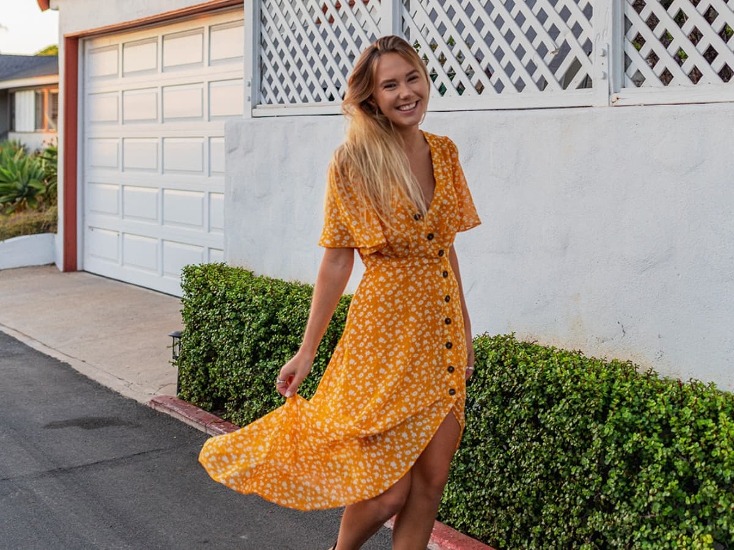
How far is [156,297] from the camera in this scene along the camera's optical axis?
10086mm

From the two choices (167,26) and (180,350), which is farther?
(167,26)

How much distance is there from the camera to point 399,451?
10.6 ft

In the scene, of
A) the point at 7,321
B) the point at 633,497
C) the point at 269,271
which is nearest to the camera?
the point at 633,497

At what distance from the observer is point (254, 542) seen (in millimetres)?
4328

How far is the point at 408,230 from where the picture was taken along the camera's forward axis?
127 inches

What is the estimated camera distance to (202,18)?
9.42 m

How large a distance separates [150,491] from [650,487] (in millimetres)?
2559

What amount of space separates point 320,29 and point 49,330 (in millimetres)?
4005

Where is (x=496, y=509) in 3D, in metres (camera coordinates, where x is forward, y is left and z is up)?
(4.19, -0.56, -1.01)

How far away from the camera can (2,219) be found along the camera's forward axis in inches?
539

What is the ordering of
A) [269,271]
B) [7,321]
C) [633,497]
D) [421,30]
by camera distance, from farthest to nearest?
[7,321] → [269,271] → [421,30] → [633,497]

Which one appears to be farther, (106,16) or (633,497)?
(106,16)

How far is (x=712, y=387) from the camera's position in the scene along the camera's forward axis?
3.81 metres

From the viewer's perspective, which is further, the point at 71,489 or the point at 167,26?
the point at 167,26

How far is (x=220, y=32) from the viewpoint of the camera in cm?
919

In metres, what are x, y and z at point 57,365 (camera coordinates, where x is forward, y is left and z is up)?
(7.61, 2.43, -0.71)

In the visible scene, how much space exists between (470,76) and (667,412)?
2.53 metres

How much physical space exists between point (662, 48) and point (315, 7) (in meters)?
2.83

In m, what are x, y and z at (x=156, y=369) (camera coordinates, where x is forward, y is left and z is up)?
(7.34, 1.59, -0.71)

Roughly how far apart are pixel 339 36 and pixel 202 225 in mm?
3648

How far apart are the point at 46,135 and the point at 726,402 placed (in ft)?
70.8

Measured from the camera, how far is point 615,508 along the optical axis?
367 centimetres
